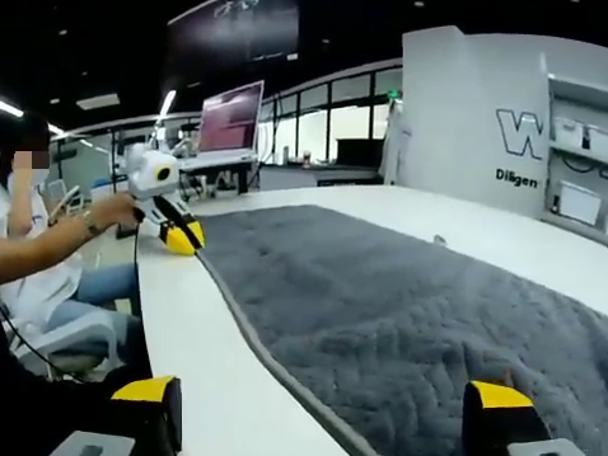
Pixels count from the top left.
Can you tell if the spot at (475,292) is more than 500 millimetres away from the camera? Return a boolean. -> False
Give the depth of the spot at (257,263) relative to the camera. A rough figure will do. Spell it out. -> Three hundred sixteen millimetres
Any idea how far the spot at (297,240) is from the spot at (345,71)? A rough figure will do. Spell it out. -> Four thousand five hundred sixty-seven millimetres
